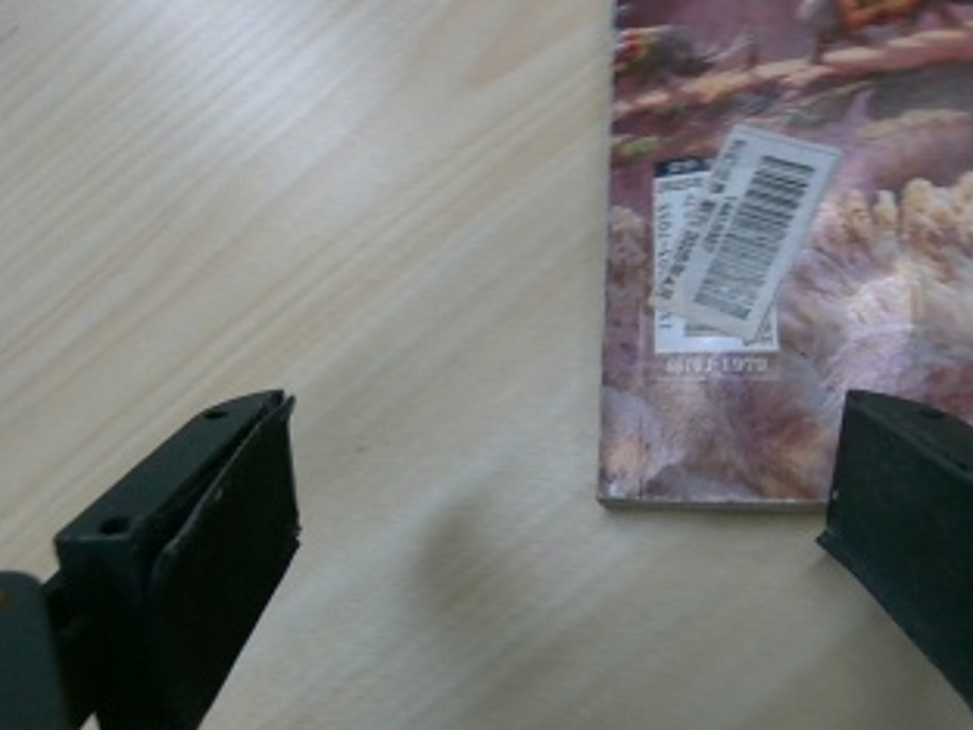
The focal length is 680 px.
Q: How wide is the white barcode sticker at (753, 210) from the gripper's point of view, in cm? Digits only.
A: 2.1
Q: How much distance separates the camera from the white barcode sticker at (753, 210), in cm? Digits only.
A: 12.6
